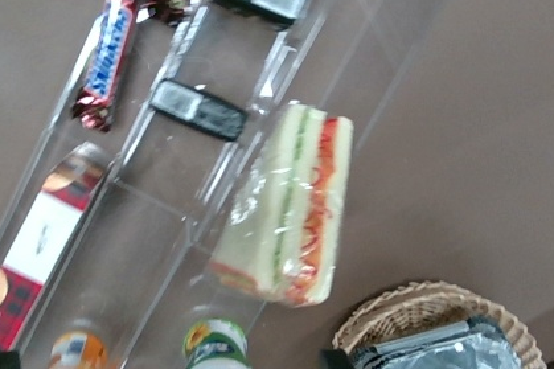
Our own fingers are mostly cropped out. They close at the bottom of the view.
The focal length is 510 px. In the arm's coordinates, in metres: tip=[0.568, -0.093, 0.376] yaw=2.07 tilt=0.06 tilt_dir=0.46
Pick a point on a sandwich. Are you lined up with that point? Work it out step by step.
Sandwich: pixel (286, 206)
Spot straight below the gripper: (199, 161)
Error right in the image: about 0.058 m
Error up in the image: about 0.004 m
Image right, in the arm's axes = (cos(yaw), sin(yaw)) = (cos(2.07), sin(2.07)) = (-0.479, 0.878)
Image up, in the arm's axes = (-sin(yaw), cos(yaw)) = (-0.878, -0.479)
Move = error right * image right + error up * image up = 0.058 * (-0.479, 0.878) + 0.004 * (-0.878, -0.479) = (-0.031, 0.049) m
New position = tip + move = (0.568, -0.093) + (-0.031, 0.049) = (0.537, -0.044) m
Distance to move = sqrt((-0.031)^2 + 0.049^2) = 0.058 m
Lined up (within 0.02 m)? 0.058 >= 0.02, so no
